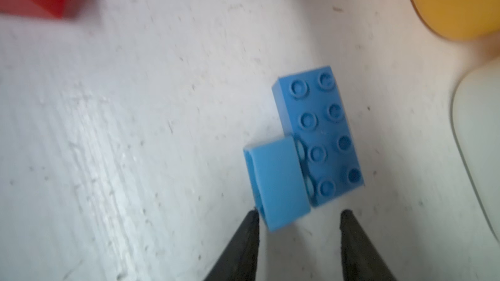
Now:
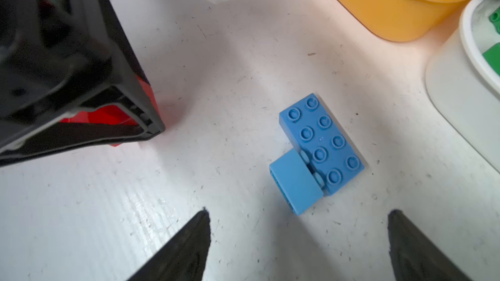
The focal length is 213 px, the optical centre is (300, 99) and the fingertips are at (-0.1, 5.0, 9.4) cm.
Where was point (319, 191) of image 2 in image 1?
[307, 203]
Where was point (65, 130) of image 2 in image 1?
out of view
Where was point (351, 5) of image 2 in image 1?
out of view
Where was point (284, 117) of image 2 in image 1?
[284, 86]
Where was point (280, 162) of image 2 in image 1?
[267, 150]
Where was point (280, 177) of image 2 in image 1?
[261, 168]
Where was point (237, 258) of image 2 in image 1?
[172, 248]
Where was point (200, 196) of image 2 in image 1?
[136, 155]
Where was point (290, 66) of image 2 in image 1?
[306, 15]
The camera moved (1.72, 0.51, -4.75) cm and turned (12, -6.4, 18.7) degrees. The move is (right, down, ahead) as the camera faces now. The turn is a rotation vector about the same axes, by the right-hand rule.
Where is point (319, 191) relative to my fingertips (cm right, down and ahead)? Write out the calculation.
In image 1: (307, 203)
Lens distortion: small
Corrected for the turn = (307, 203) rotated by (-12, 6.4, -18.7) degrees = (380, 254)
Shift in y = 254 − 191 = 63 px
Pixels from centre = 254 − 99 = 155 px
Depth = (focal length × move down − pixels from centre × move ahead) ÷ shift = (213 × 0.51 − 155 × (-4.75)) ÷ 63 = (108.63 − (-736.25)) ÷ 63 = 844.88 ÷ 63 = 13.4 cm
Right of the camera ≈ 1.2 cm
Down from the camera ≈ 5.4 cm
From the fingertips = (right, down, depth) − fingertips = (1.2, 5.4, 13.4) − (-0.1, 5.0, 9.4) = (1.3, 0.4, 4.0) cm
If I closed now, would that point be between the fingertips? no
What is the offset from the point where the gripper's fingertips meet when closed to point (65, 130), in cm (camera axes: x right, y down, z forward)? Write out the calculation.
In image 1: out of view, so can't triangulate
Depth ≈ 10.5 cm
Right of the camera = (x − centre x) × depth ÷ focal length = (65 − 300) × 10.5 ÷ 213 = -11.6 cm
Down from the camera = (y − centre y) × depth ÷ focal length = (130 − 99) × 10.5 ÷ 213 = 1.5 cm
From the fingertips = (right, down, depth) − fingertips = (-11.6, 1.5, 10.5) − (-0.1, 5.0, 9.4) = (-11.5, -3.5, 1.1) cm
If I closed now, would that point be between the fingertips? no
